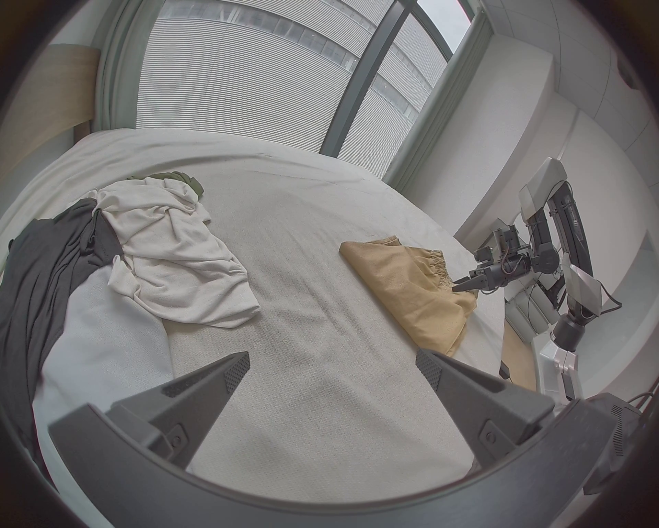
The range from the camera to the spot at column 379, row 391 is 169 mm.
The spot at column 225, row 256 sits 199 mm from the camera.
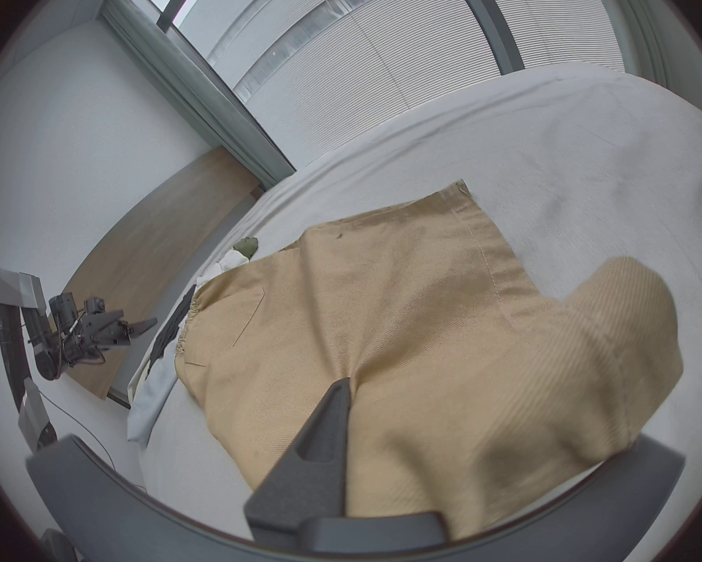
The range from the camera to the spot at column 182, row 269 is 840 mm.
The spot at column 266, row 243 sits 463 mm from the camera.
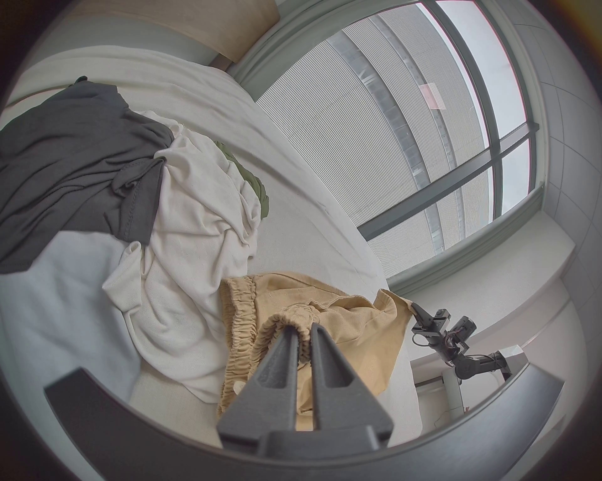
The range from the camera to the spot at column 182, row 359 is 96 mm.
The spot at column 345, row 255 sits 593 mm from the camera.
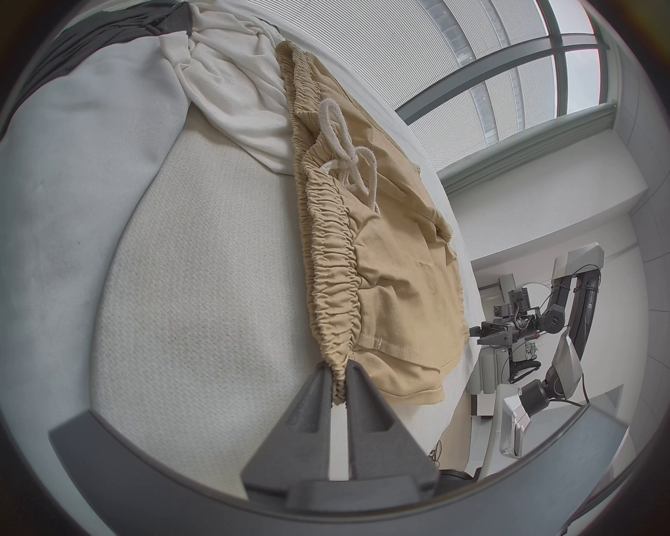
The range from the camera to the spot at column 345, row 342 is 86 mm.
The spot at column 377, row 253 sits 116 mm from the camera.
